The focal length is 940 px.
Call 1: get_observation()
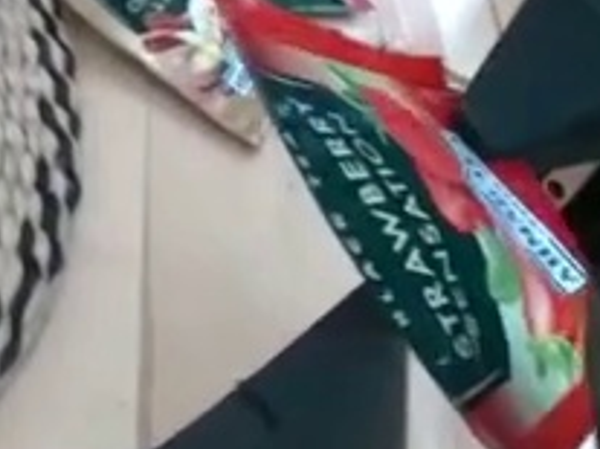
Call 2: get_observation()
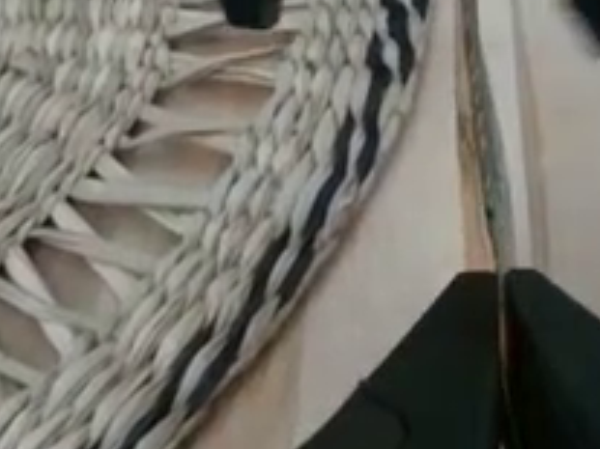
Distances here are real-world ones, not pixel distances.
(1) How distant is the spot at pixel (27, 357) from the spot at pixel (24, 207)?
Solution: The spot at pixel (24, 207) and the spot at pixel (27, 357) sit about 3.8cm from each other.
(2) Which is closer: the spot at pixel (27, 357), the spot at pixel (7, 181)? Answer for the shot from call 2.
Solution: Between the spot at pixel (27, 357) and the spot at pixel (7, 181), the one more in the foreground is the spot at pixel (27, 357).
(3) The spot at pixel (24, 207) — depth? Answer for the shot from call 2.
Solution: The estimated depth of the spot at pixel (24, 207) from the camera is 21.2cm.
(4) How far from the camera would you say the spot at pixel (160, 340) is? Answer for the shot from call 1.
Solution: The camera is separated from the spot at pixel (160, 340) by 25.1cm.
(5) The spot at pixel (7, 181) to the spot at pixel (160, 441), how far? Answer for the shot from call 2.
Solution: The 3D distance between the spot at pixel (7, 181) and the spot at pixel (160, 441) comes to 7.9cm.
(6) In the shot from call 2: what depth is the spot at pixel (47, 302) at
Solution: The spot at pixel (47, 302) sits 19.3cm from the camera.
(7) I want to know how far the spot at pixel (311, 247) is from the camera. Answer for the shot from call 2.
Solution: The distance from the camera to the spot at pixel (311, 247) is 18.6cm.
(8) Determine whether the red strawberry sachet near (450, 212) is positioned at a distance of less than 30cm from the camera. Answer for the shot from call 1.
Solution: Yes
